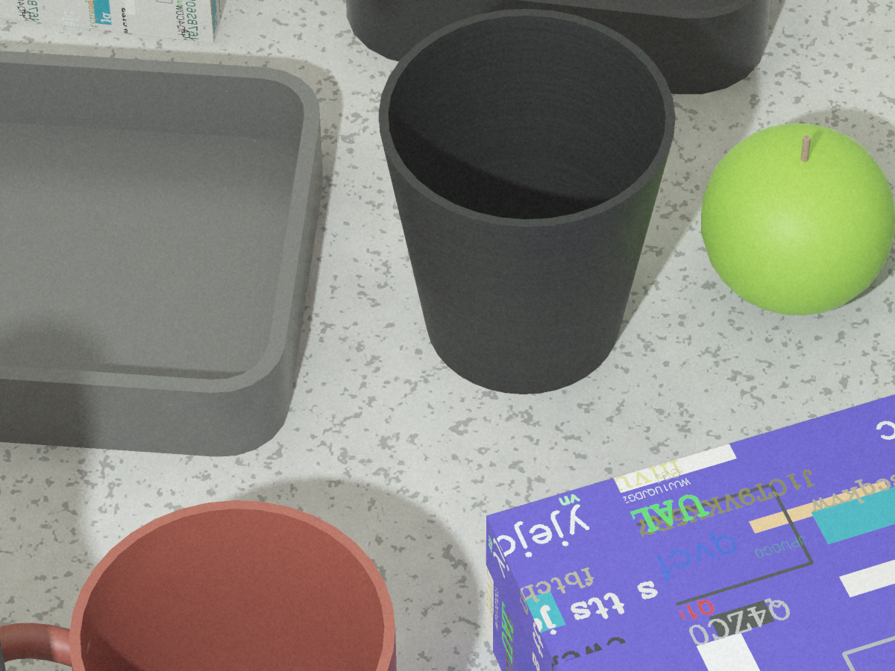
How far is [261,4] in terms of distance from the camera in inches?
49.06

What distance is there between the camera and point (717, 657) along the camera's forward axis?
0.993m

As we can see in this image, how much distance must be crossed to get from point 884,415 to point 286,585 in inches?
7.35

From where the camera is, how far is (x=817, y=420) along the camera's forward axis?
1047 millimetres

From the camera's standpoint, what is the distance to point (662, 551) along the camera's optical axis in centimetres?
101.7

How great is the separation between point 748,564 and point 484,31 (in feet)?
0.661

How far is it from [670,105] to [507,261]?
0.071 meters

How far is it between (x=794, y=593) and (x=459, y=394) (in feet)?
0.552

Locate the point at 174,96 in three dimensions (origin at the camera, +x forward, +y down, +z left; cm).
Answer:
(118.9, -8.1, 9.3)

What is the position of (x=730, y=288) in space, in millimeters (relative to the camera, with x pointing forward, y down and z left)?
(1144, -15, -92)

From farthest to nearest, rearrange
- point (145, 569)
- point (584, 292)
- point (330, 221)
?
1. point (330, 221)
2. point (584, 292)
3. point (145, 569)

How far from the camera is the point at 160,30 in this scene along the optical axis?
4.045ft

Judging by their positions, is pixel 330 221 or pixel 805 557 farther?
pixel 330 221

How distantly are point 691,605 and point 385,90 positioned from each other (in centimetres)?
19.4

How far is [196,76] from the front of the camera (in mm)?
1180

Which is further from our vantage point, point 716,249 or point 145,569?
point 716,249

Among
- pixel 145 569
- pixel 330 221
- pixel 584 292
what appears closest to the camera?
pixel 145 569

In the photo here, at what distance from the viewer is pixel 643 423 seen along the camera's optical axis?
1.126 meters

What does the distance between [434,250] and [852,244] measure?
13.7cm

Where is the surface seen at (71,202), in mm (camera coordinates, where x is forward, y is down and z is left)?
(1183, -45, 127)

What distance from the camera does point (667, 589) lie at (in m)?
1.008

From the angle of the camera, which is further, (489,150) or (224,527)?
(489,150)

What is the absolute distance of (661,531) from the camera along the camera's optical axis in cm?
102.1
